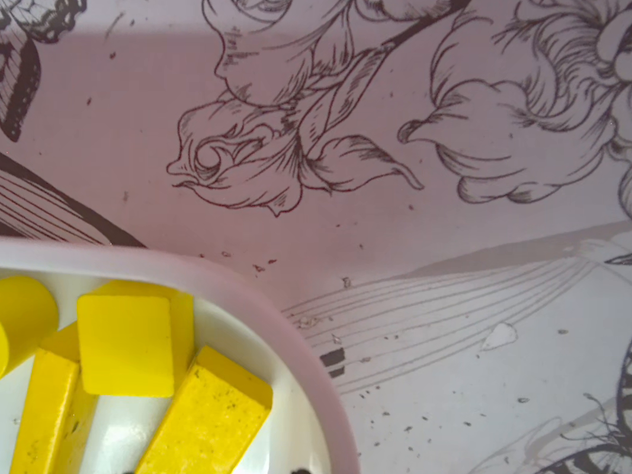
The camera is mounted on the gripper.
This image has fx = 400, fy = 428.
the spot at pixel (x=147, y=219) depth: 137 millimetres.
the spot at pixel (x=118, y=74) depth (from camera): 131 millimetres.
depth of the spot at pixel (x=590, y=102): 148 millimetres.
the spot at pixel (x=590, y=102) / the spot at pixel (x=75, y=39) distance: 166 millimetres.
